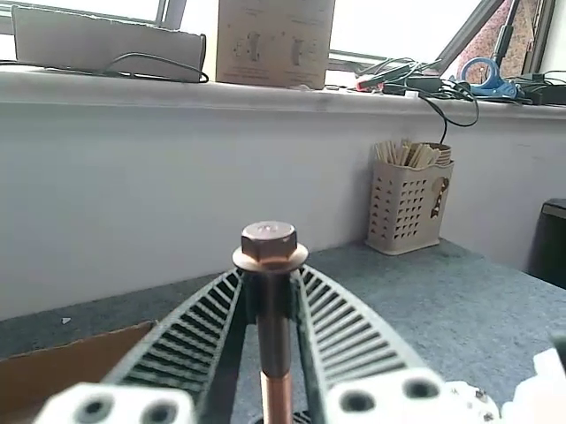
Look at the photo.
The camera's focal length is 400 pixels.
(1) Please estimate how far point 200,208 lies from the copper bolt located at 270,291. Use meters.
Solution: 0.434 meters
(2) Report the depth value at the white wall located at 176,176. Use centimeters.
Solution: 50.5 centimeters
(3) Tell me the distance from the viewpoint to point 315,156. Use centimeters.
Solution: 62.0 centimeters
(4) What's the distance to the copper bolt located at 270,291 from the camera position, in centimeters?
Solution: 12.0 centimeters
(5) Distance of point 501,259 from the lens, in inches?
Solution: 41.0 inches
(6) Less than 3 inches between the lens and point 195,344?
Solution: no
